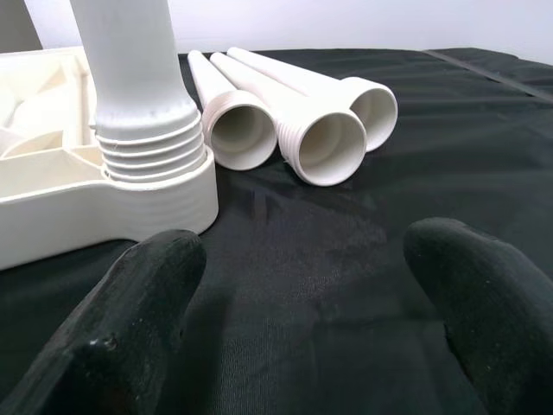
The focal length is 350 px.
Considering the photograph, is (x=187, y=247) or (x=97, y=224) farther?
(x=97, y=224)

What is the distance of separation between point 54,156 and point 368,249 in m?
0.176

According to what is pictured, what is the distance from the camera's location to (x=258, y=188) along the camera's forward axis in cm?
22.6

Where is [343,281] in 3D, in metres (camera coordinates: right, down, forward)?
(0.030, 0.036, 0.160)

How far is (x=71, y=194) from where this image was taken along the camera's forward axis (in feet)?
0.514

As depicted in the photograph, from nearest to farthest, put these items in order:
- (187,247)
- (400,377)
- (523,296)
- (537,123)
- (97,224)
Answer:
(523,296)
(187,247)
(400,377)
(97,224)
(537,123)

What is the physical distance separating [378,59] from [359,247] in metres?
0.450

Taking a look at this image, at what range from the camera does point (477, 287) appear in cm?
7.1

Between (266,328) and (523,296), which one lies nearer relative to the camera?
(523,296)

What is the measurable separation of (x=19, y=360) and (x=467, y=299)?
0.154m

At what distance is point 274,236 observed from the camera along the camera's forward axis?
7.30 inches

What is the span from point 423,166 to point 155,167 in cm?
19.0

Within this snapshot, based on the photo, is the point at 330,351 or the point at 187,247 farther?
the point at 330,351

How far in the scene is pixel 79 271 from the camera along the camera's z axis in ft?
0.541

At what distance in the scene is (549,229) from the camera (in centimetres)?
19.2

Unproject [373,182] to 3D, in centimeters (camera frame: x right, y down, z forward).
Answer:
(6.4, -1.4, 23.3)

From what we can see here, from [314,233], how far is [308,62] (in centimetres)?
42.8

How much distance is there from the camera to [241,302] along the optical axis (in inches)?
5.89

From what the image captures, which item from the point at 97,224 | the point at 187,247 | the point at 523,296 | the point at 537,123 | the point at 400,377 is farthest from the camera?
the point at 537,123

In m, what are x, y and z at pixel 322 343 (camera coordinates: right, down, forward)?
(0.018, 0.054, 0.135)

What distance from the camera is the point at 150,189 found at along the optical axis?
0.156 meters

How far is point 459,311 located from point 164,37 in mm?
137

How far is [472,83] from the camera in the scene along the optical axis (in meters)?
0.434
